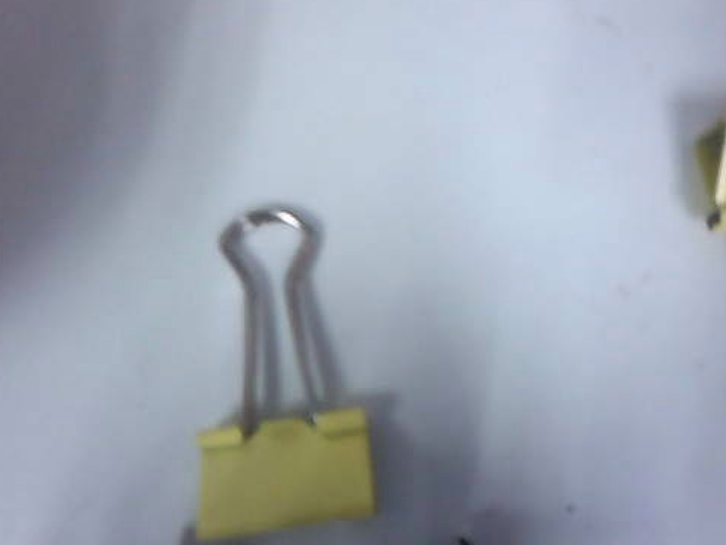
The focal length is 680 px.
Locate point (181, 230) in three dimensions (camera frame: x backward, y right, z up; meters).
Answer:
(-0.102, -0.027, 0.006)

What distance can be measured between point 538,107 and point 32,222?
0.077 meters

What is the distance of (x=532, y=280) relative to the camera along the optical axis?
0.101 meters

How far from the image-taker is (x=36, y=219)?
103 millimetres

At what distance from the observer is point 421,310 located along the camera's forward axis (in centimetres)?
10.1

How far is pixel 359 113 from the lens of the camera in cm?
10.3

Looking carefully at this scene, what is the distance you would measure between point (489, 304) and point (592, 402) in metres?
0.021

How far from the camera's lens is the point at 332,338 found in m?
0.101

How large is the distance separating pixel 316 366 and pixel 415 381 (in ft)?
0.049

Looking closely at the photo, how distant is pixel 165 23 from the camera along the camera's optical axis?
0.344 feet

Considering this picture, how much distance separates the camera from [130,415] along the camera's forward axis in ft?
0.330

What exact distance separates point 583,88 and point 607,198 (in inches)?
0.66

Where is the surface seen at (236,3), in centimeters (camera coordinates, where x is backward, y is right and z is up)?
(-10.5, -1.9, 4.0)

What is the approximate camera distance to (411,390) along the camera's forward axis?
0.328 ft

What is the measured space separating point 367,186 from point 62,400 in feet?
0.179

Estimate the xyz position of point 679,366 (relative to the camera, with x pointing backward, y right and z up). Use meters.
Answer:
(-0.099, 0.046, -0.014)

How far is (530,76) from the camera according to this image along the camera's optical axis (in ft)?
0.337

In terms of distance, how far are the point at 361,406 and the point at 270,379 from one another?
1.4 cm
